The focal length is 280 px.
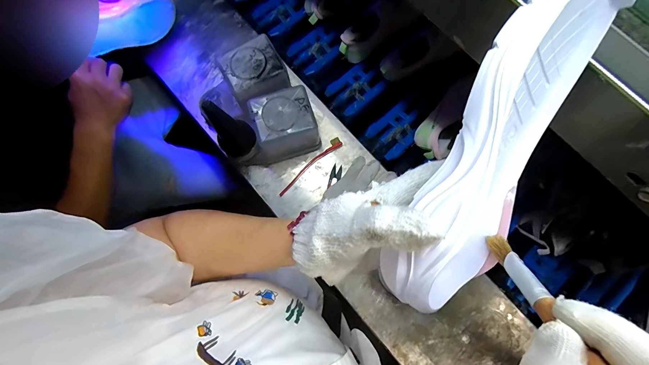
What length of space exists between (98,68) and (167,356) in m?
0.498

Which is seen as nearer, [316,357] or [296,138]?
[316,357]

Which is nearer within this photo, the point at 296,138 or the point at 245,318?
the point at 245,318

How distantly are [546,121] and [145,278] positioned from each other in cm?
32.4

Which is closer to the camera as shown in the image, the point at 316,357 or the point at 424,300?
the point at 424,300

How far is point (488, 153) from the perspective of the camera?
0.171 m

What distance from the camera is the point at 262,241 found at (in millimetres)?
265

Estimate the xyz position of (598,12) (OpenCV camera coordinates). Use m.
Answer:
(0.182, -0.113, 0.188)

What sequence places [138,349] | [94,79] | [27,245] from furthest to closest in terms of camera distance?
1. [94,79]
2. [138,349]
3. [27,245]

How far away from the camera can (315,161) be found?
597 millimetres

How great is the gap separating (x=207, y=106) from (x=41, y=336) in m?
0.339

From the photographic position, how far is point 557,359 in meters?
0.118

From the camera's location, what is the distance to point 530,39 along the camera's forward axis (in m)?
0.163

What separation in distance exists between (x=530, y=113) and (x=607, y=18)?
0.070 m

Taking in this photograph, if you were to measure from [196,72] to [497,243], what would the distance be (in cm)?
67.9

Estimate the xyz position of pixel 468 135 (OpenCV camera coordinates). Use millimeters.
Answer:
(93, -30, 182)

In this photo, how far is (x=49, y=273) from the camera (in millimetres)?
153

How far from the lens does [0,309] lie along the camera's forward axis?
0.143m

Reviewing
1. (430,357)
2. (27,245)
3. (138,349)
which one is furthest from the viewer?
(430,357)

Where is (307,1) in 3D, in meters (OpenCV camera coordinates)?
(-0.040, -0.433, 0.679)

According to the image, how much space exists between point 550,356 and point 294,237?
0.175 meters

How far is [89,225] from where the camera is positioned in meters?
0.172

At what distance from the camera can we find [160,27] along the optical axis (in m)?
0.599
